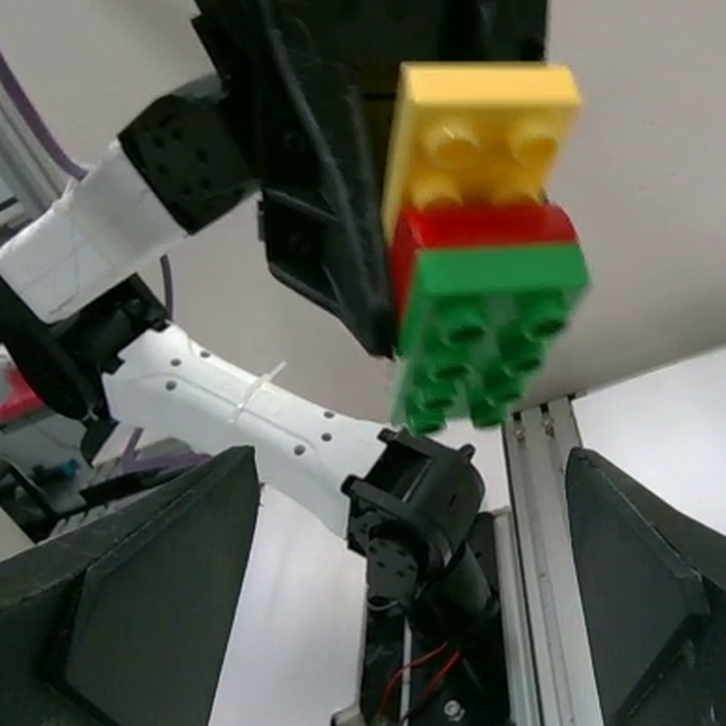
| depth reading for the green brick near (x=492, y=332) | 14 cm |
| the green brick near (x=492, y=332) lateral side | Right |
| jaw tip to the red brick near (x=481, y=229) distance | 5 cm |
